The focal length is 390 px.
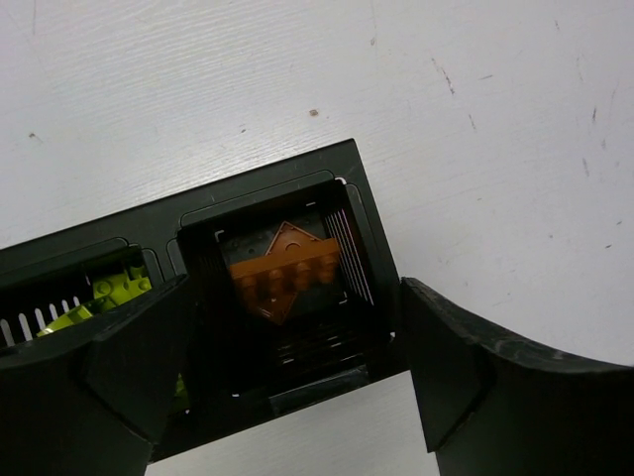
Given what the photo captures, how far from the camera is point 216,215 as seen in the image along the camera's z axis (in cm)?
16.6

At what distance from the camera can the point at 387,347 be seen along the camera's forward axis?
173 mm

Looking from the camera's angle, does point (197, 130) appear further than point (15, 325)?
Yes

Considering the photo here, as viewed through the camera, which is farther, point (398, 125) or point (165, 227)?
point (398, 125)

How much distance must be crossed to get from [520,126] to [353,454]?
0.969ft

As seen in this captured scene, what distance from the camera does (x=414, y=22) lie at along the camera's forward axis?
306 millimetres

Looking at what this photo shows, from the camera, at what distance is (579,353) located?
0.319 metres

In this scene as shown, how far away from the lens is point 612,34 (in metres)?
0.320

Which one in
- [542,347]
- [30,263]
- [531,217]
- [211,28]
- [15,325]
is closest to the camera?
[542,347]

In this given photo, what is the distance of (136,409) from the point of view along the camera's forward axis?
0.332ft

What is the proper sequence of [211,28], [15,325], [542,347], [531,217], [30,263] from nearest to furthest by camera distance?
1. [542,347]
2. [30,263]
3. [15,325]
4. [211,28]
5. [531,217]

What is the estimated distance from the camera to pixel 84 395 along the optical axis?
0.257 feet

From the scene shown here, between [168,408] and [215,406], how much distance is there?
0.152 ft

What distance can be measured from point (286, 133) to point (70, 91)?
162mm

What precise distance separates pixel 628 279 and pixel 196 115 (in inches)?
14.79

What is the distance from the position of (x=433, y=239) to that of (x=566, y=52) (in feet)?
0.628

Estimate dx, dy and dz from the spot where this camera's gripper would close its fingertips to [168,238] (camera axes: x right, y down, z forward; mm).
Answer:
(-54, -18, 15)

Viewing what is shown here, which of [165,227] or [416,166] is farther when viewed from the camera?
[416,166]

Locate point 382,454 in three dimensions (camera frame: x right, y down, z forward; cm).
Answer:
(5.8, 16.9, 30.6)

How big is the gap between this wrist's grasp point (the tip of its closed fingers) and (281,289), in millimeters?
95

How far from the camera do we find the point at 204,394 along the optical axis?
166 millimetres

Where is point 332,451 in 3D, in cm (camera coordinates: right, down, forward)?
(1.8, 16.4, 30.2)

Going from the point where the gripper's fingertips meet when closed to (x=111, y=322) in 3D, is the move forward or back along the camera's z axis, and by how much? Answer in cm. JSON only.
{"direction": "back", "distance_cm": 5.4}

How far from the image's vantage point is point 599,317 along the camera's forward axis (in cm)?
32.0

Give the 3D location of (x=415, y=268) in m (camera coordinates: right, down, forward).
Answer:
(0.084, 0.021, 0.307)

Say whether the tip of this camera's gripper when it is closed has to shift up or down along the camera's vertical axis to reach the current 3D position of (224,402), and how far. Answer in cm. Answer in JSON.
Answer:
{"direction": "down", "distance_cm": 5.2}

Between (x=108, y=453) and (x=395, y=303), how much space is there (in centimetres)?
12.2
